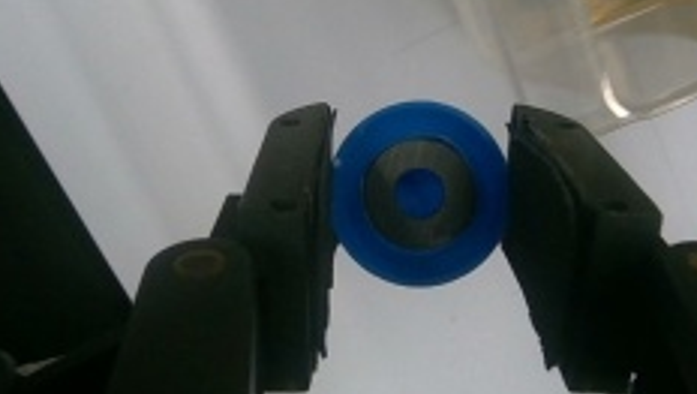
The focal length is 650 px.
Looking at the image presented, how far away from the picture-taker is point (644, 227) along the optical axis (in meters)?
0.075

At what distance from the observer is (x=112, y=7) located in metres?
0.367

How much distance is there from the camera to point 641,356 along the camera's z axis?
0.251ft

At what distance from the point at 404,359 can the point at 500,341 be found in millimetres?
67

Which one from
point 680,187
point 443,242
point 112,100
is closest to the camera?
point 443,242

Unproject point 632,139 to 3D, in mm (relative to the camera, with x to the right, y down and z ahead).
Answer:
(186, -38, 420)

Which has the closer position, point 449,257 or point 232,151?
point 449,257

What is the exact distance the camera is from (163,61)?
378 mm

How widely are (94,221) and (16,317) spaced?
0.413 ft

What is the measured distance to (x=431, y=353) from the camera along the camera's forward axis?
1.459ft

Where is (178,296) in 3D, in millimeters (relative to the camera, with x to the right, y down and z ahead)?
(-18, 10, 69)

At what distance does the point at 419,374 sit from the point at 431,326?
0.115ft

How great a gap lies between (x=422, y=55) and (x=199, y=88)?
0.442 ft

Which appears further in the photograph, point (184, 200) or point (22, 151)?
point (22, 151)

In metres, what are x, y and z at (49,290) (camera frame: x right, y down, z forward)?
(-0.206, 0.064, 0.461)

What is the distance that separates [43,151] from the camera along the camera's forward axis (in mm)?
383

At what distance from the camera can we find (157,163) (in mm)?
392

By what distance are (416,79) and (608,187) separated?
0.323 metres

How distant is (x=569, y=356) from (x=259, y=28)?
12.91 inches

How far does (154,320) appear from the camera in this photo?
0.066 metres

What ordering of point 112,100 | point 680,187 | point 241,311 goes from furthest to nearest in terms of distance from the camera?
point 680,187 → point 112,100 → point 241,311

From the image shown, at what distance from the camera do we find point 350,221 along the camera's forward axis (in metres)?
0.091

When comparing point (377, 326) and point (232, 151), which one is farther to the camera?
point (377, 326)
